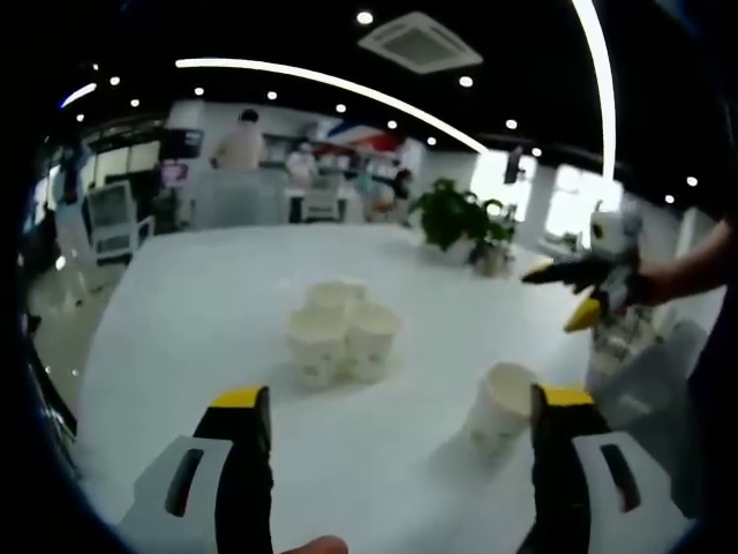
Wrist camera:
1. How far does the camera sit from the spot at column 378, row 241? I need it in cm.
101.5cm
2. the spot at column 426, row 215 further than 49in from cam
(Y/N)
N
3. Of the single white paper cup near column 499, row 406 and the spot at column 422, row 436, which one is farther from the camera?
the spot at column 422, row 436
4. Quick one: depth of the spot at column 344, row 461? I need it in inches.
7.5in
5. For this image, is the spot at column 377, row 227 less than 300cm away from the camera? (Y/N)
Y
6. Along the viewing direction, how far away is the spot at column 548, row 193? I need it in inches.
172.8in
